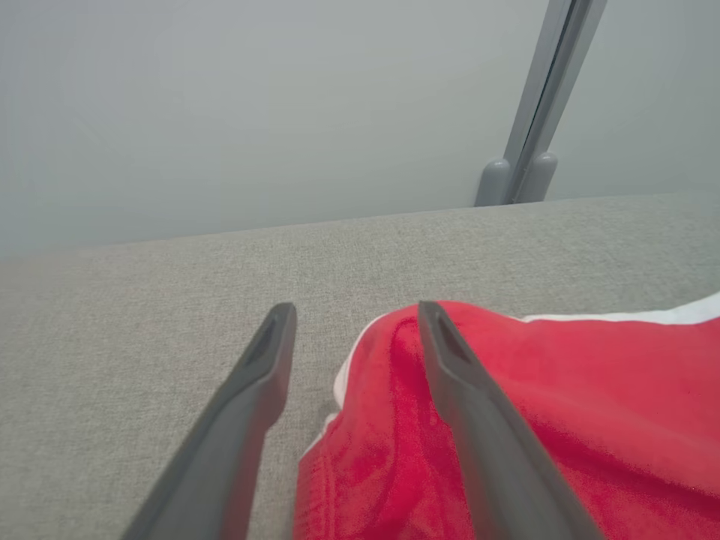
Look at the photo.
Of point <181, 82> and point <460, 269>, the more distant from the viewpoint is point <181, 82>.
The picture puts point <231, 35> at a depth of 35.8 cm.
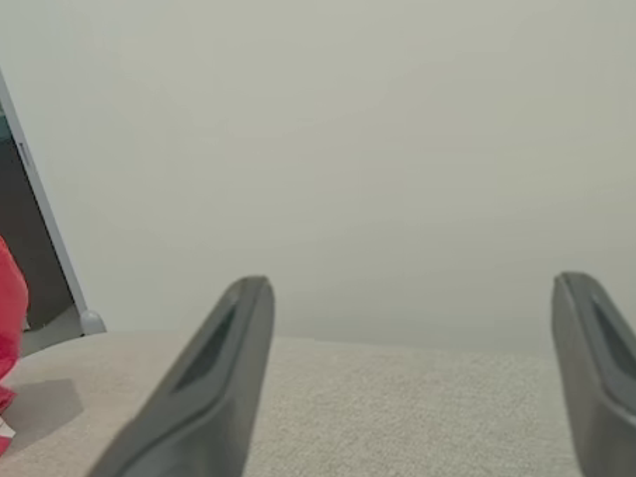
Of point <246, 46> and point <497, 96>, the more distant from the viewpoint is point <246, 46>.
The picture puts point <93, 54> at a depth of 86.7 cm.
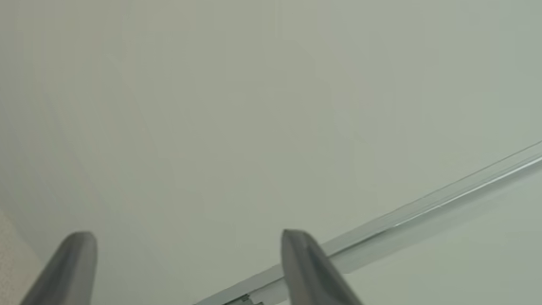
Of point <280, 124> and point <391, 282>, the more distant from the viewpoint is point <391, 282>.
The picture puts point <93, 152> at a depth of 62.1 cm.
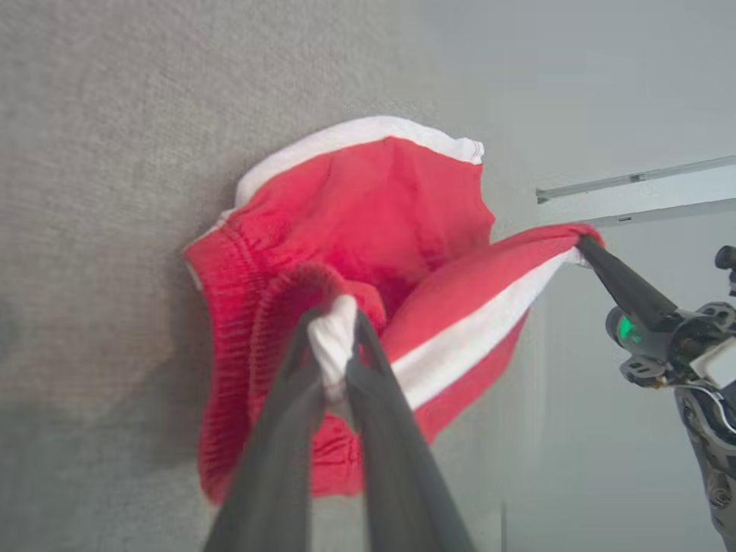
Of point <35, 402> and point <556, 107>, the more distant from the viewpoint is point <556, 107>.
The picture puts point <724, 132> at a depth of 92.9 cm.
